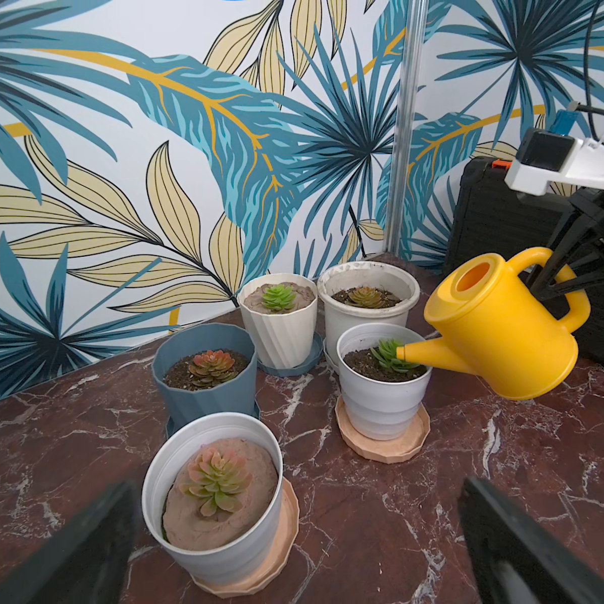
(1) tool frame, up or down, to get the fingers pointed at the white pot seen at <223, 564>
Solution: For pointing at the white pot seen at <223, 564>, the required vertical shift in the end effector's frame is down.
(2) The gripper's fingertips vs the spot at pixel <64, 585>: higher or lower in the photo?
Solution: In the photo, the gripper's fingertips appear higher than the spot at pixel <64, 585>.
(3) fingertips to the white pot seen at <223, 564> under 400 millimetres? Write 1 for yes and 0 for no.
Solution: 1
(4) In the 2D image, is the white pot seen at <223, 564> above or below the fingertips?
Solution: The white pot seen at <223, 564> appears below the fingertips in the 2D image.
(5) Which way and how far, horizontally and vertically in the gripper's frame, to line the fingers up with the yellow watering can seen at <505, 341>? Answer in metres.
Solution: The in-plane displacement from the gripper axis to the yellow watering can seen at <505, 341> amounts to 0.201 metres right and 0.093 metres down.
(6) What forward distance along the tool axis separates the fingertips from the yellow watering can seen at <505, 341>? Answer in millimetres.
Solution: The yellow watering can seen at <505, 341> is 215 millimetres ahead.
